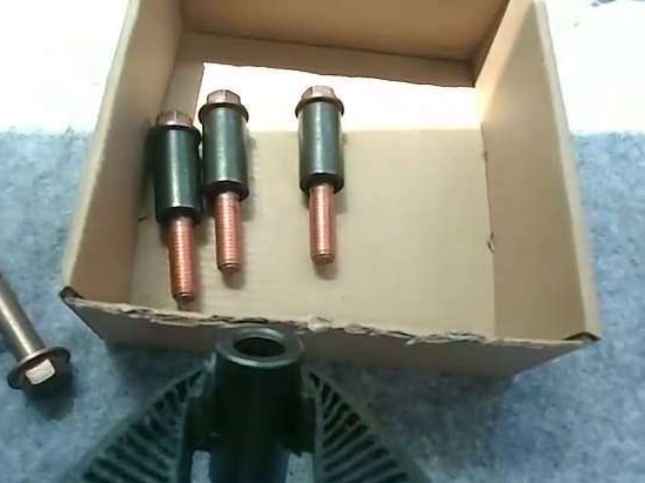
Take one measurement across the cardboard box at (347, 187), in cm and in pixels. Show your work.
True size ~ 15.4 cm
Edges: (81, 187), (577, 187)
Apparent size = 577 - 81 = 496 px
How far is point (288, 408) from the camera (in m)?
0.116
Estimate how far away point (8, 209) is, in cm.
20.8
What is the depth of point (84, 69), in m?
0.237
